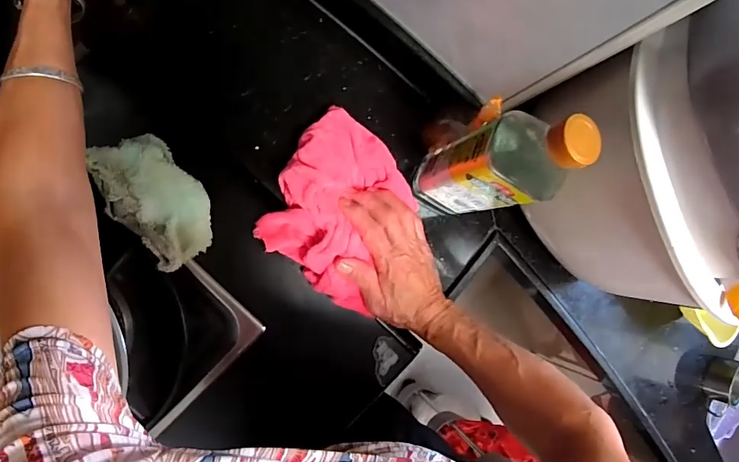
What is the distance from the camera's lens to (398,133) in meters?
0.495

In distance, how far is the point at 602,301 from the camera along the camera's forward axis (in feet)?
1.801

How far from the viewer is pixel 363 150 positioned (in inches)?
18.11

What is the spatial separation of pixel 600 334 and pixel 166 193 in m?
0.540

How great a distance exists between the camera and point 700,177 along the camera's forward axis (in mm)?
273

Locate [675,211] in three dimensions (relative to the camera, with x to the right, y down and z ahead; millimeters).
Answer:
(216, -9, 274)

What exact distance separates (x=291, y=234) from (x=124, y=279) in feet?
0.590

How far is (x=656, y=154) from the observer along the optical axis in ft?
0.889

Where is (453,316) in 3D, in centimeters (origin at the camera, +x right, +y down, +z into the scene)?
(8.2, 8.1, 44.2)

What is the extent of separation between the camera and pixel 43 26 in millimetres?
243

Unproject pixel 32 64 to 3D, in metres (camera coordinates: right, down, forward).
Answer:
(-0.217, -0.111, 0.236)

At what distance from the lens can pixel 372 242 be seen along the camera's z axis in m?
0.429

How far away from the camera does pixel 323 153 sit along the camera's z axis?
0.433 metres

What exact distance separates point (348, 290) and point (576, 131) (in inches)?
9.99

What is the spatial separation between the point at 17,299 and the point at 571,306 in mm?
557

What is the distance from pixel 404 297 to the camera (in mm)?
435
